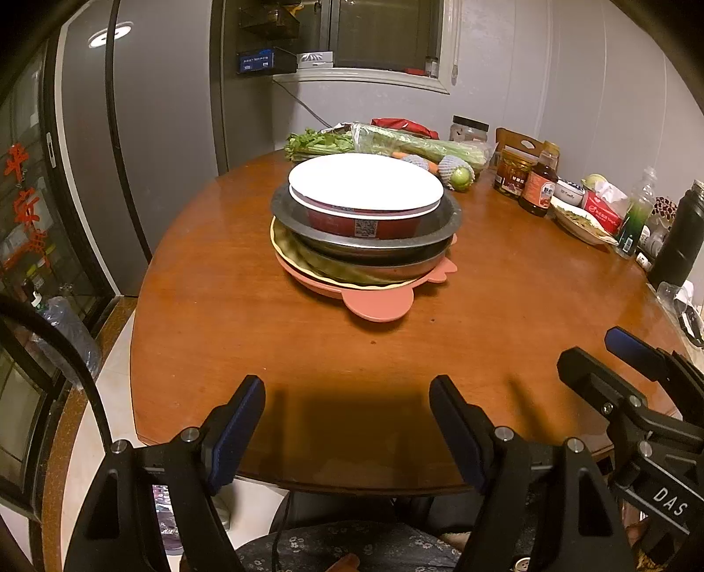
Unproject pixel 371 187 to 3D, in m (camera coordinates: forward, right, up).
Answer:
(0.162, 0.014, 0.078)

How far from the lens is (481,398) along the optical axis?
0.15 meters

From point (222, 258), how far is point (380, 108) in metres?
1.35

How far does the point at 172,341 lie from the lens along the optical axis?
167mm

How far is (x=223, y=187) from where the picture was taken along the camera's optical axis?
388 mm

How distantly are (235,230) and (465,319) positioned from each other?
0.26m

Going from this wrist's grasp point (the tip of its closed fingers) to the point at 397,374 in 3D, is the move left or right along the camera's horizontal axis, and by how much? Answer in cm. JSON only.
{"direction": "right", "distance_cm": 3.1}

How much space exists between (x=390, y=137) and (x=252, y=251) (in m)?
0.36

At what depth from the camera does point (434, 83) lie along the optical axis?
98.8 centimetres

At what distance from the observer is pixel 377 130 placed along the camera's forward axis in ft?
1.38

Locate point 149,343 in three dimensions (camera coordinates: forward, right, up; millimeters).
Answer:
(163, -152, -28)

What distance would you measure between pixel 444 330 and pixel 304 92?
1.45 metres

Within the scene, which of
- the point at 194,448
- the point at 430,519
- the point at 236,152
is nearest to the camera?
the point at 194,448

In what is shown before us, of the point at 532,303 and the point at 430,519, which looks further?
the point at 430,519

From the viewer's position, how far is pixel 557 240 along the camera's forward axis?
13.59 inches

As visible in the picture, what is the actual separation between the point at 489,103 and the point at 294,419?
1672 mm

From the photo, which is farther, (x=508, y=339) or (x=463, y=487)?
(x=508, y=339)

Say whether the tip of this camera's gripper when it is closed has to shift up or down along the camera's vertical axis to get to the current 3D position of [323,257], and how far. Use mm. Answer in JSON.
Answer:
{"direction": "up", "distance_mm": 67}

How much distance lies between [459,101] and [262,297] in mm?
1523

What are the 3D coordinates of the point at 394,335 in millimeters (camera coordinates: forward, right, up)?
(186, 31, -20)

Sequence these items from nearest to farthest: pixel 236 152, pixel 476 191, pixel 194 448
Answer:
pixel 194 448
pixel 476 191
pixel 236 152

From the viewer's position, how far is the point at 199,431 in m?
0.07

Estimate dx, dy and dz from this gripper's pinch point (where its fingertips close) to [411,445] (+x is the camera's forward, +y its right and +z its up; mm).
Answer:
(1, 34, -41)

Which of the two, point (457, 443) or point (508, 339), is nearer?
point (457, 443)

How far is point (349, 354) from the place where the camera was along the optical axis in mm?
173

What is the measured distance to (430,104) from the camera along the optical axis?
108.3cm

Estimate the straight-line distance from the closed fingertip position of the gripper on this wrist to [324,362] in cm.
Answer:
4.1
